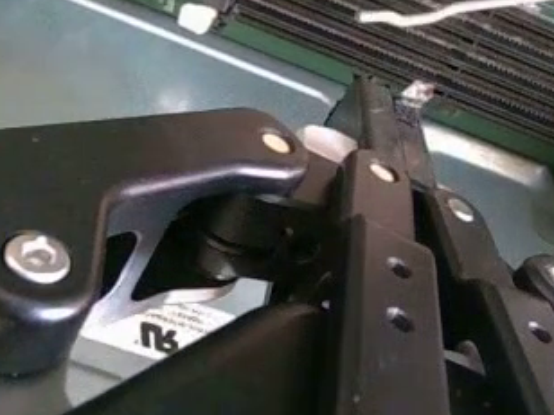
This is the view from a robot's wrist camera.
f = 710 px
Input: How far is the locking lever seen at (466, 9) from me, looking through this camera? I need it in cm. Number only.
Output: 20.1
Input: Distance between the locking lever seen at (466, 9) and the surface at (189, 290) please
I need it in cm. Number only.
Output: 13.4
Input: Can you tell how far the surface at (29, 345) is from the camera? I need it in cm. Number only.
Output: 7.0
Input: Distance of the surface at (428, 306) from the lens? I need it in cm. Number only.
Output: 8.7
Input: At what distance from the camera does the surface at (189, 290) appear? I need it in cm. Number only.
Output: 11.0
Input: How far is the surface at (540, 203) from where the picture was taken? I need it in cm. Number only.
Output: 22.9
Input: distance from the surface at (540, 203) to the surface at (371, 297)? I need it in cm. Number only.
Output: 16.4
